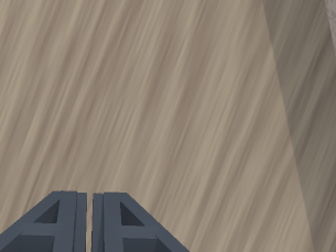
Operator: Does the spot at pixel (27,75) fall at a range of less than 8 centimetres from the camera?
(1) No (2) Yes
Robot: (1) No
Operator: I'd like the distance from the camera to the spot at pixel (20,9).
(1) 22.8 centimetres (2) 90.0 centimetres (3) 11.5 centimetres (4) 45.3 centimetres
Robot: (3) 11.5 centimetres
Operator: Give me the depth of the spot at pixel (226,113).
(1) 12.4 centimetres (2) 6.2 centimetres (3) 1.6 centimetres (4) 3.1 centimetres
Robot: (1) 12.4 centimetres
